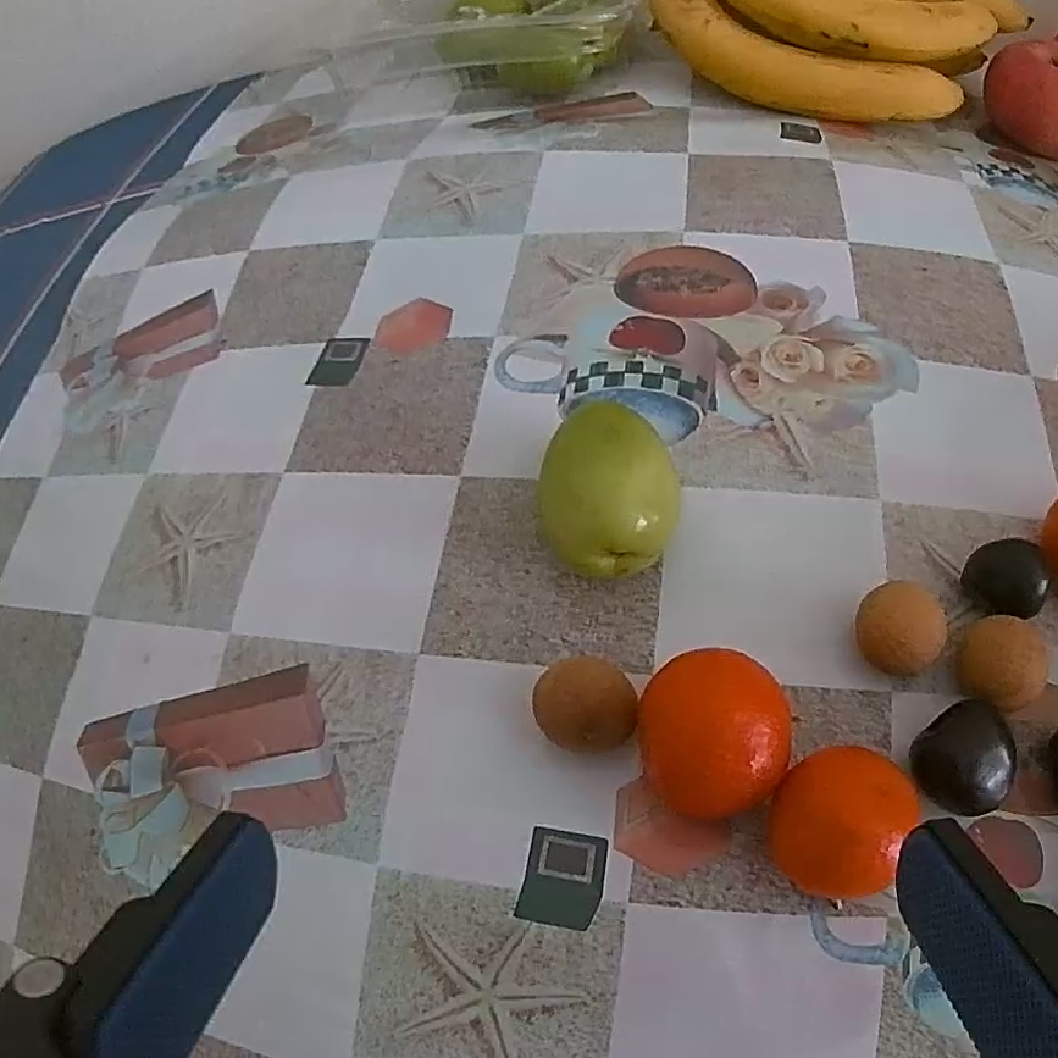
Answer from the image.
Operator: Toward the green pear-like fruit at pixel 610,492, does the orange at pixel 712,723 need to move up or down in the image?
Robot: up
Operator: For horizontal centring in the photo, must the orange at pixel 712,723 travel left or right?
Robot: left
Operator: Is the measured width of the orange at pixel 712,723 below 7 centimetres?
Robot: yes
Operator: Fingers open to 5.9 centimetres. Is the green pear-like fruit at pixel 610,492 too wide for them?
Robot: no
